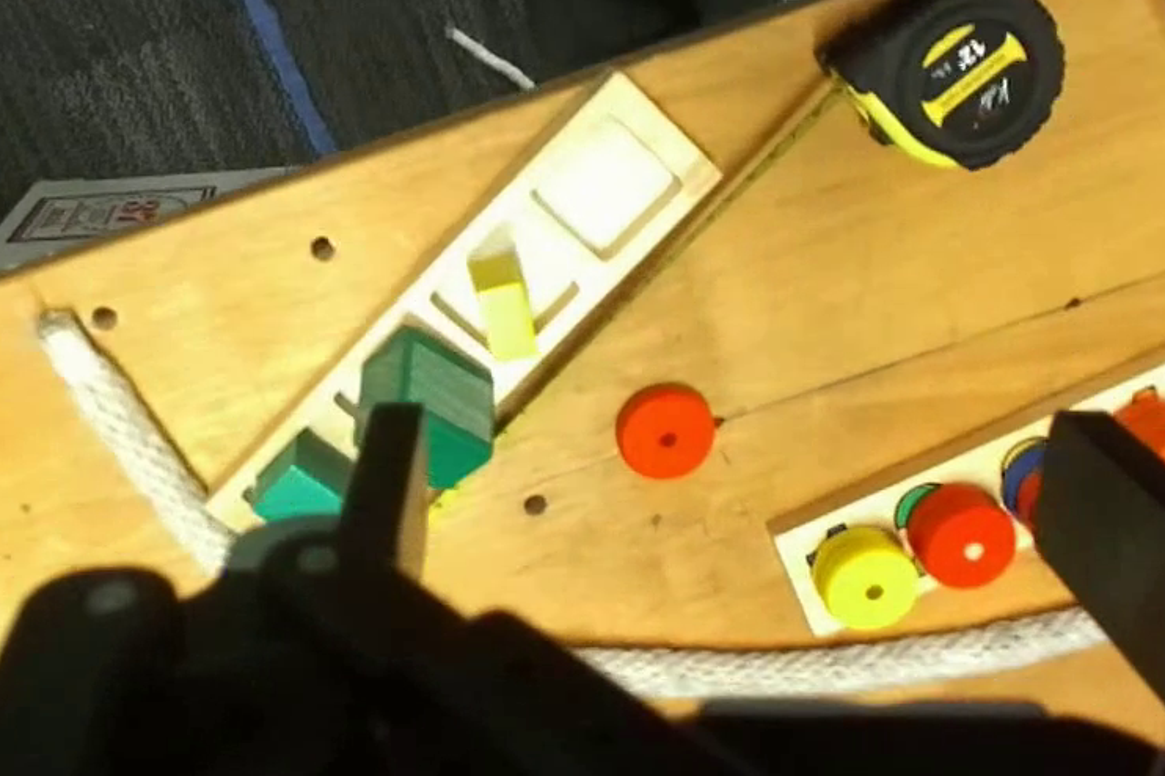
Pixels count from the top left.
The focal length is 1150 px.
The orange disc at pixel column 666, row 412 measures 38 millimetres across.
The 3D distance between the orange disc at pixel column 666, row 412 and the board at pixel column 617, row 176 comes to 94 millimetres.
